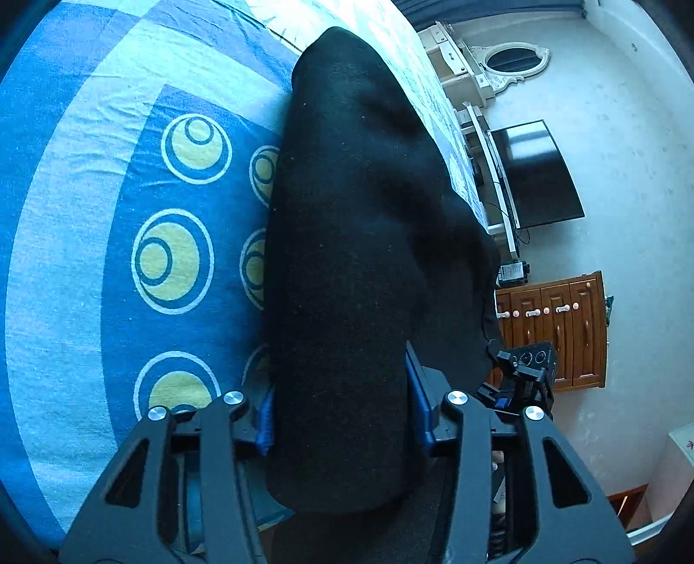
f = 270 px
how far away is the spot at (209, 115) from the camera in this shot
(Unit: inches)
3.6

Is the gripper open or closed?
Partly open, around dark fabric

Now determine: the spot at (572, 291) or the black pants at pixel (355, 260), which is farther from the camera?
spot at (572, 291)

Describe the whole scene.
A gripper holds a piece of black fabric over a blue sheet patterned with yellow circles. The room appears tilted, with a flat screen, a wooden cabinet and an oval mirror in a white frame along a pale wall. Part of another dark gripper-like device can be seen on the right.

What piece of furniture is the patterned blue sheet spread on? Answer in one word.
Bed

